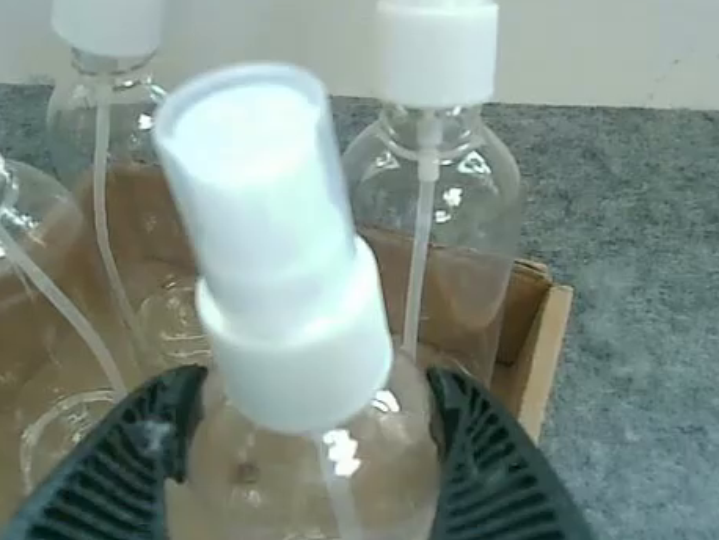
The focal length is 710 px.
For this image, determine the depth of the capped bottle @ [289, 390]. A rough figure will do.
8 centimeters
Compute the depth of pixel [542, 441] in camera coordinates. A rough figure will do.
20 centimeters
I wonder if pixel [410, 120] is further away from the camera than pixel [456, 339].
No
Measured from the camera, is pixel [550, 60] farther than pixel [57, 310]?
Yes
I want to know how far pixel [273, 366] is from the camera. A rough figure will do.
8 centimeters
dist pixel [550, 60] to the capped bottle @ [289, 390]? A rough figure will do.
26 centimeters
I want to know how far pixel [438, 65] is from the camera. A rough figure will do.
12 centimeters
